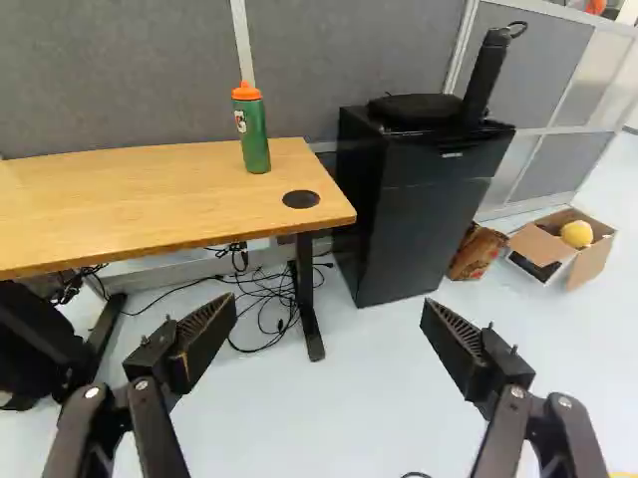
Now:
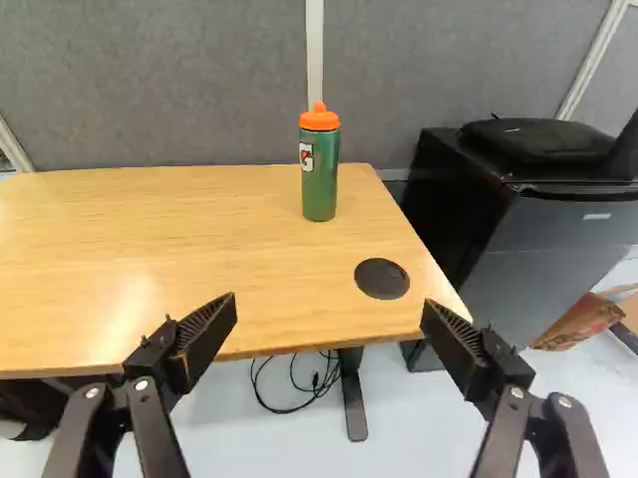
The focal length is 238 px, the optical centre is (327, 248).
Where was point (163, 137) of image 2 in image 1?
[121, 122]
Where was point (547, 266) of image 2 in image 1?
[432, 198]
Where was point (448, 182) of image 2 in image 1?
[358, 143]
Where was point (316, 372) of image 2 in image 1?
[280, 319]
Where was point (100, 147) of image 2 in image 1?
[63, 134]
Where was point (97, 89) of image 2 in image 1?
[60, 83]
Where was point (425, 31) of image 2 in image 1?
[328, 29]
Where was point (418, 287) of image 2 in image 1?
[326, 201]
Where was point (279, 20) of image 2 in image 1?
[211, 22]
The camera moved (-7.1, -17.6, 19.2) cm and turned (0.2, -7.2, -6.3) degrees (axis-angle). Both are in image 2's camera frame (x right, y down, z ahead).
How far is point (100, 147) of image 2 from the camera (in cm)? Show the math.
In image 1: (63, 134)
Lens distortion: too large to triangulate
Estimated depth ≈ 68.5 cm
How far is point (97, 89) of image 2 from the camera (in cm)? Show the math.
In image 1: (60, 83)
Lens distortion: too large to triangulate
Estimated depth ≈ 59.9 cm
